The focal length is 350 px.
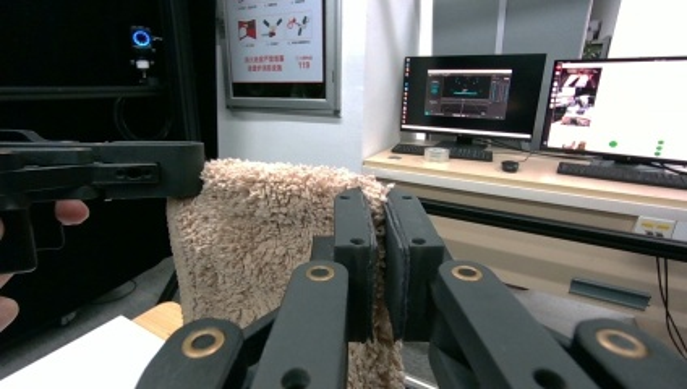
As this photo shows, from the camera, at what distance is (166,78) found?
144.8 centimetres

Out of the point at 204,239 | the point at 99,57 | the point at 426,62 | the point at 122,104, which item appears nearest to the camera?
the point at 204,239

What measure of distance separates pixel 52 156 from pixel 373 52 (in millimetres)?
1394

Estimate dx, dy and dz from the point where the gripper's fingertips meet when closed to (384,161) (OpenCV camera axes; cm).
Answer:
(16.5, -14.2, 134.8)

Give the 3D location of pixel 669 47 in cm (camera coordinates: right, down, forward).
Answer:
(271.5, -121.4, 291.2)

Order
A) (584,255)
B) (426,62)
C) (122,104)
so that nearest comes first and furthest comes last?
(584,255) → (122,104) → (426,62)

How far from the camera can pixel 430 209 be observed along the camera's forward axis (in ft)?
3.423

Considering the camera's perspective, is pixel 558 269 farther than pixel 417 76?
No

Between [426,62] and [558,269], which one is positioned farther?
[426,62]

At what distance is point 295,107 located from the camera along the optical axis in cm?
153.2

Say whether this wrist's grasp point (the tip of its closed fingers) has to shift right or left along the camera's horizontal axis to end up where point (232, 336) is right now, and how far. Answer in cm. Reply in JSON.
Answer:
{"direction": "left", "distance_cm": 2.6}

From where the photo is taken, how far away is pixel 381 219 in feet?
0.341

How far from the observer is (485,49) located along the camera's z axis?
1.719 meters

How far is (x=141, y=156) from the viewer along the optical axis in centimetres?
15.4

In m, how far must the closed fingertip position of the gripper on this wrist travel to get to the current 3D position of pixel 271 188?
0.059

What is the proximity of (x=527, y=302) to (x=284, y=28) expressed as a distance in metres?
1.713

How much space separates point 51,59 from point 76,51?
0.087 metres

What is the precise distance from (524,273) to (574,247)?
0.640 ft

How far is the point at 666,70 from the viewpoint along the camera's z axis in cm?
119.0

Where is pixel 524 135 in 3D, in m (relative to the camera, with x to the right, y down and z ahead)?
(0.784, -0.254, 1.516)

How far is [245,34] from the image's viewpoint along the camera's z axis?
1.556 m

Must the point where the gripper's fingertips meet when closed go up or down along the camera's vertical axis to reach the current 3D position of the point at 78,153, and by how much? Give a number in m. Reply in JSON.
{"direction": "up", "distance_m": 0.023}

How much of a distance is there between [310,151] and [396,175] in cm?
41.4

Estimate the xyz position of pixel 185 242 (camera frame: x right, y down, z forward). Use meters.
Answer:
(-0.075, 0.023, 0.168)

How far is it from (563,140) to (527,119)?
0.540 ft

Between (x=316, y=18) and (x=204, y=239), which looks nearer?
(x=204, y=239)

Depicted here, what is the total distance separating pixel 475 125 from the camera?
1610mm
